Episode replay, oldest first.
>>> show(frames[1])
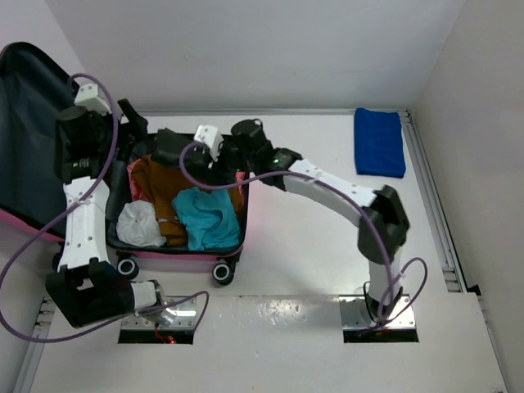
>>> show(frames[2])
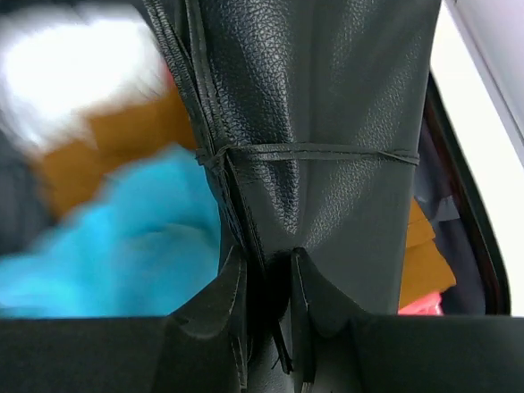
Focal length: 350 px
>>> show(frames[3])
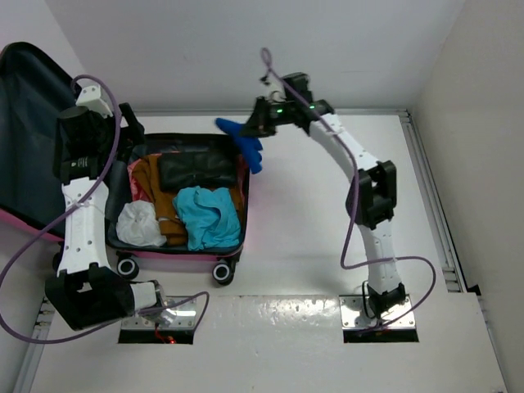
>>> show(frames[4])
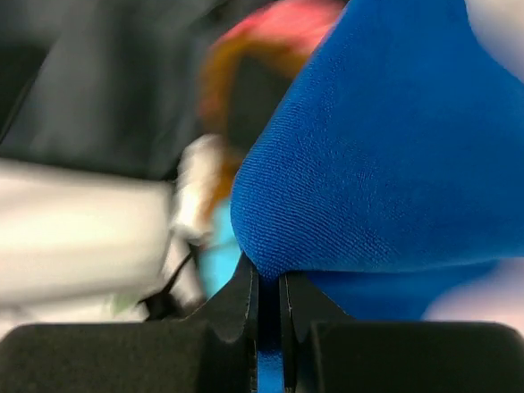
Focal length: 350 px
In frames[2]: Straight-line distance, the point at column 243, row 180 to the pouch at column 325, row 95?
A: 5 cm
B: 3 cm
A: 5 cm
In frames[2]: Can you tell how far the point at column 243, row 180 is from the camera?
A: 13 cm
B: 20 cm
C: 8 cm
A: 13 cm
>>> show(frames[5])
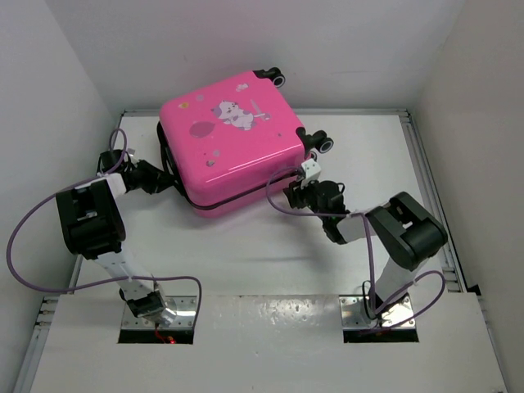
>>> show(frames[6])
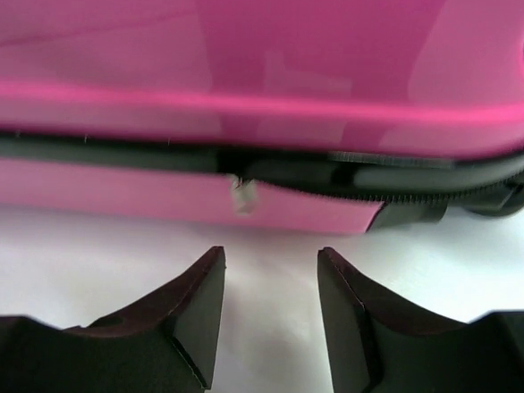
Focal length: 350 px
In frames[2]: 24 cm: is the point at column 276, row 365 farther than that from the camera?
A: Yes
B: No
B: No
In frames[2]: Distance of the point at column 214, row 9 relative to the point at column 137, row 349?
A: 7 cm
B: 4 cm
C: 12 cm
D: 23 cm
C: 12 cm
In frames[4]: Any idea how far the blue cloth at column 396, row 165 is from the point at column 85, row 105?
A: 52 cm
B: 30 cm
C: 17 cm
A: 52 cm
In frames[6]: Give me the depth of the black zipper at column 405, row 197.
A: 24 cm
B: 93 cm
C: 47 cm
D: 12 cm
D: 12 cm
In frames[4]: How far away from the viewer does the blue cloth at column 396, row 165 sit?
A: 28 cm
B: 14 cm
B: 14 cm
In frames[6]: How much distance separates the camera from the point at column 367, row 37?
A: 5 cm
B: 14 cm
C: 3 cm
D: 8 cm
D: 8 cm
